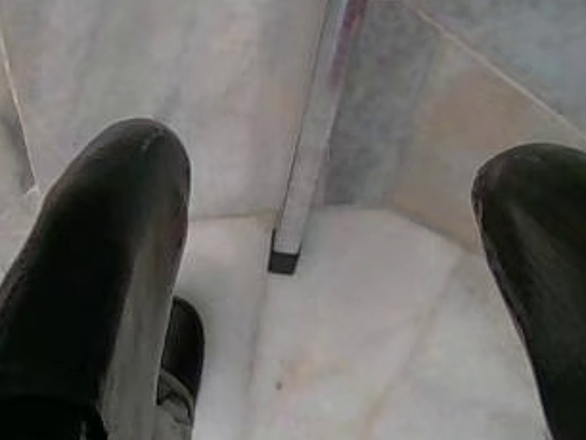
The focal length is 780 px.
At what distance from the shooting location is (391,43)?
2.096ft

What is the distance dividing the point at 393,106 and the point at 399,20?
71 millimetres

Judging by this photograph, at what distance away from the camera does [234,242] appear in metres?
0.64

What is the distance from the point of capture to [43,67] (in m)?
0.62

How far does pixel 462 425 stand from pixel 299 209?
0.743 ft

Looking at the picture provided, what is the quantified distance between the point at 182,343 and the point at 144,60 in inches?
9.19

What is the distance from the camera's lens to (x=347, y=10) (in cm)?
56.7

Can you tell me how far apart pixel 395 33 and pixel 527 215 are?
570 mm

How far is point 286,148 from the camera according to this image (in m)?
0.64

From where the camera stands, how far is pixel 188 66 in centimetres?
63.0

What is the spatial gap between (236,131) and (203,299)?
0.14 metres

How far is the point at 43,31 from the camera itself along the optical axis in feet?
2.04

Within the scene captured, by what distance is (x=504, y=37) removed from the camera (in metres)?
0.65

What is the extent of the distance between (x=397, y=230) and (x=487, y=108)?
12.5 cm

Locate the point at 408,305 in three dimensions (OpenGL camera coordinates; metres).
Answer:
(0.095, -0.070, -0.652)

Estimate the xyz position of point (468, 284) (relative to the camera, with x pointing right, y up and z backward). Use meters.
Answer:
(0.144, -0.052, -0.655)

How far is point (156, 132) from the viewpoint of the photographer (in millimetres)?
133

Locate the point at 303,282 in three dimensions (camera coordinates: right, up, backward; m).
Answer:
(0.008, -0.051, -0.645)
